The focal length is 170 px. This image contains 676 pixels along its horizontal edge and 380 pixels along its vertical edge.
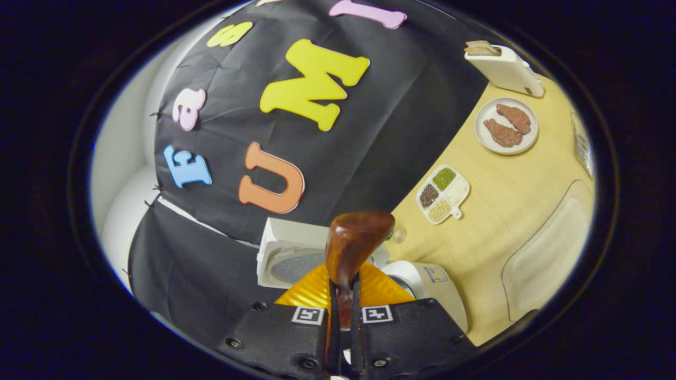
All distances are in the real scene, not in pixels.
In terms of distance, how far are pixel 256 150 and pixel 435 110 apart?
0.697 meters

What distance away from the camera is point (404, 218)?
568mm

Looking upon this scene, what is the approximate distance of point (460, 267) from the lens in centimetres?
27.9

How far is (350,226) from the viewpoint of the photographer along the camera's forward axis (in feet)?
0.254

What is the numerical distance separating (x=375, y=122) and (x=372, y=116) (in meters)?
0.025

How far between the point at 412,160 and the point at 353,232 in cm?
61.1

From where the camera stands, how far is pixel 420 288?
0.685 ft

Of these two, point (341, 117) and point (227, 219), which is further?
point (227, 219)

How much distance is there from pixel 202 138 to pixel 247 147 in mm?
259

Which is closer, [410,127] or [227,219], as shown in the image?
[410,127]

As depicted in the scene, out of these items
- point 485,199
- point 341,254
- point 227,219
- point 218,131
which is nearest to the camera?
point 341,254

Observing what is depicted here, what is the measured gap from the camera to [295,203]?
0.684 metres

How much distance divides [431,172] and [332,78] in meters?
0.499

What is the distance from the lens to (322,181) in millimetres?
654

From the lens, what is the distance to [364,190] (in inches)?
26.52

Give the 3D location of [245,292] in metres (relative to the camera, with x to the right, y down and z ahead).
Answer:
(-0.560, 0.663, 0.725)

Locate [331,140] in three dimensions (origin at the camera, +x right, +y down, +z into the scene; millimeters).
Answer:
(-30, -215, 578)

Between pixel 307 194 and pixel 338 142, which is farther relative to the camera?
pixel 307 194

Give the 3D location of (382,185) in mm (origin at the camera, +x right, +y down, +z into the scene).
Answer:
(168, -36, 662)

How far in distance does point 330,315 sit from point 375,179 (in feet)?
2.021

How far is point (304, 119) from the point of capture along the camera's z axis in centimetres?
53.8

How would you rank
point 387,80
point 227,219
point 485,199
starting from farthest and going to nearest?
point 227,219, point 387,80, point 485,199

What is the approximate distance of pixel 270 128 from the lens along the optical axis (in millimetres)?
546
